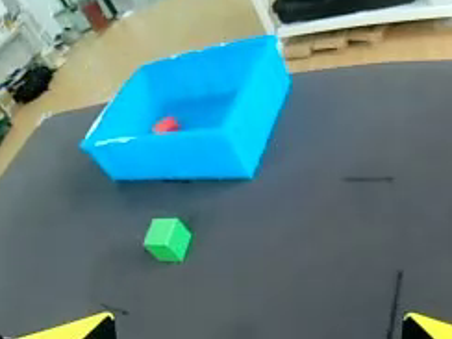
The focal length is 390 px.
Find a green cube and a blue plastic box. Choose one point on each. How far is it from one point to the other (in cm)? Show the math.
Green cube: pixel (167, 239), depth: about 35.2 cm
Blue plastic box: pixel (245, 95), depth: about 38.2 cm
Difference in the image plane: about 15.6 cm
Depth difference = 38.2 - 35.2 = 3.0 cm
Straight-line distance = sqrt(difference in the image plane^2 + depth difference^2) = sqrt(15.6^2 + 3.0^2) = 15.9 cm
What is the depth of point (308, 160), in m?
0.39
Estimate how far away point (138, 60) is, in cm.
274.8
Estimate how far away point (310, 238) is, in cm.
33.2
